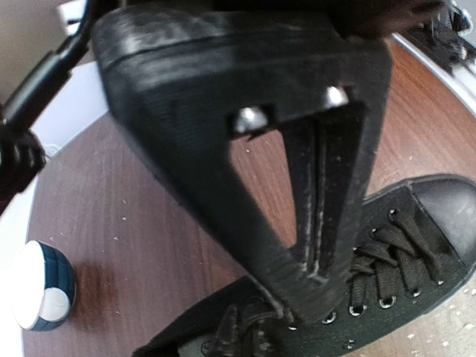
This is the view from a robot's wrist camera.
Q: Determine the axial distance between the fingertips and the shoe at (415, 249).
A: 0.024 metres.
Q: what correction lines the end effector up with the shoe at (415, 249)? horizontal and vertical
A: Right by 0.091 metres, then up by 0.010 metres.
